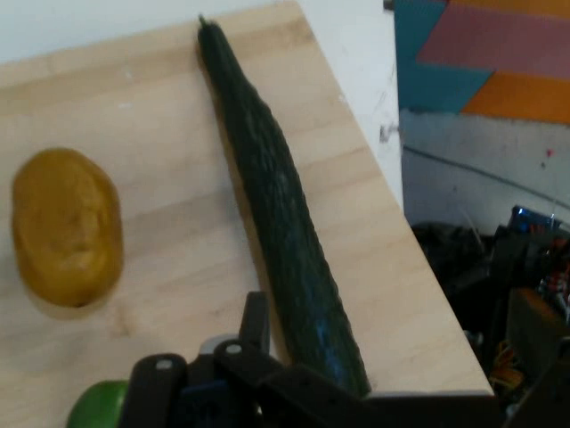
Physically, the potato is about 8.9 cm in length.
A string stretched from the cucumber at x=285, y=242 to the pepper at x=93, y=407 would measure 13.2 cm.
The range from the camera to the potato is 28.2 cm.
